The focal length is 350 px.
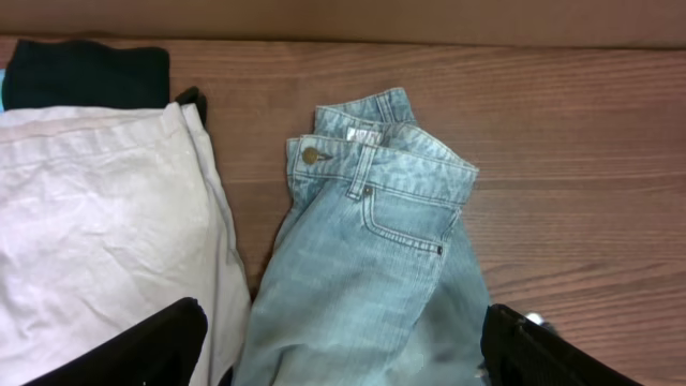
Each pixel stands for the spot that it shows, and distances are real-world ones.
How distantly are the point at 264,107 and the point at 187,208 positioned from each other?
0.454ft

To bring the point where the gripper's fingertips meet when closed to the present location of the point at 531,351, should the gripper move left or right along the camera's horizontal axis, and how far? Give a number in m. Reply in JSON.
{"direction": "right", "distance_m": 0.040}

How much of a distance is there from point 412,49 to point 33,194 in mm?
424

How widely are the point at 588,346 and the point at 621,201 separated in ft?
0.551

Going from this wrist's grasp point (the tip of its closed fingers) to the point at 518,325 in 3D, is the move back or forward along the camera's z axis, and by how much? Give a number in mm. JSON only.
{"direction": "back", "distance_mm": 17}

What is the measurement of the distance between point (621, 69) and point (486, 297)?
1.065 ft

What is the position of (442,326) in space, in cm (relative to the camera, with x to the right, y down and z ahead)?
(10.0, 13.6, 35.5)

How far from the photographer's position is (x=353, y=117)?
0.376m

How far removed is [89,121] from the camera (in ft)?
1.165

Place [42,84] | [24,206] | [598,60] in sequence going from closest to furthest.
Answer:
[24,206], [42,84], [598,60]

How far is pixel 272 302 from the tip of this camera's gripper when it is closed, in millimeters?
234

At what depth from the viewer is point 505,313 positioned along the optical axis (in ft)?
0.278

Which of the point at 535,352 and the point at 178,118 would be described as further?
the point at 178,118

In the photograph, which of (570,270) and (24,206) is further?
(570,270)

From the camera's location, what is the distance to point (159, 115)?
363mm

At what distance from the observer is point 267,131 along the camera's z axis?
390 millimetres

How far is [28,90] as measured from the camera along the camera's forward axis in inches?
14.12

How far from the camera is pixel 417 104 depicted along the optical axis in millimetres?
401

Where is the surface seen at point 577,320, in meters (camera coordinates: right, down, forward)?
(0.254, 0.138, 0.376)

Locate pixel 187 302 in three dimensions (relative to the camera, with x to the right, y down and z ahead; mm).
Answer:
(-40, 28, 88)

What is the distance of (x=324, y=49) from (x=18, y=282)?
383 millimetres

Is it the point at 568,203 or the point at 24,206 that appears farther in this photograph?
the point at 568,203

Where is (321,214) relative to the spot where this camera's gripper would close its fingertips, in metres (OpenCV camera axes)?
(-0.020, -0.014, 0.223)

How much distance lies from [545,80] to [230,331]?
17.59 inches

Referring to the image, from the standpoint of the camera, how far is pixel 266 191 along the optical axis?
38.1 centimetres

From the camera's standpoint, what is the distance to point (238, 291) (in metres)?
0.346

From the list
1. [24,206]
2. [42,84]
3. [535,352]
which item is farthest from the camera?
[42,84]
